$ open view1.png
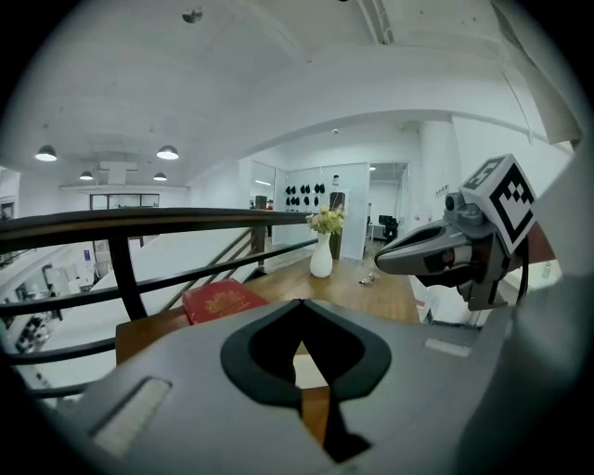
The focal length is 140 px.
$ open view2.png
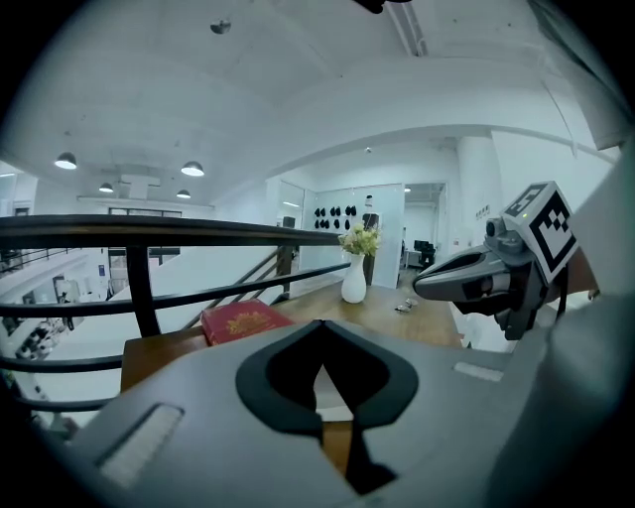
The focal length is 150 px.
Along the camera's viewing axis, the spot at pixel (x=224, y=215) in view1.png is 0.48 metres out.
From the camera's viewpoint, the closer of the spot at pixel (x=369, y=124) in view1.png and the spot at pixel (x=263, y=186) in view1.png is the spot at pixel (x=369, y=124) in view1.png.
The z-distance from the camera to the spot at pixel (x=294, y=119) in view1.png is 1.60 metres.
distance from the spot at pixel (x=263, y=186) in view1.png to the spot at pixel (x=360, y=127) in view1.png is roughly 3.12 metres
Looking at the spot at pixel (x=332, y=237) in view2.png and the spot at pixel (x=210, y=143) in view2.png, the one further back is the spot at pixel (x=210, y=143) in view2.png.
